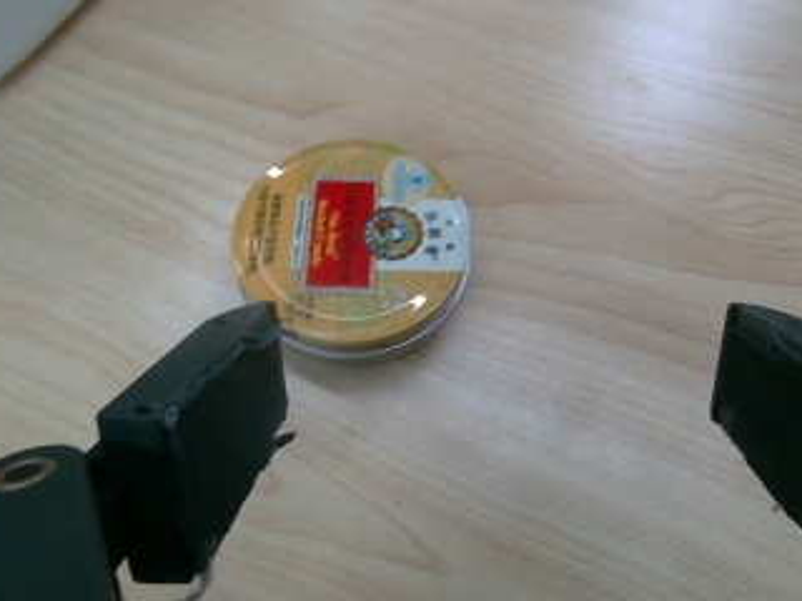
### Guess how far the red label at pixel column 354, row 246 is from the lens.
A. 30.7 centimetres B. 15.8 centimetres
B

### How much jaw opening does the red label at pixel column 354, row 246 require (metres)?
0.015 metres

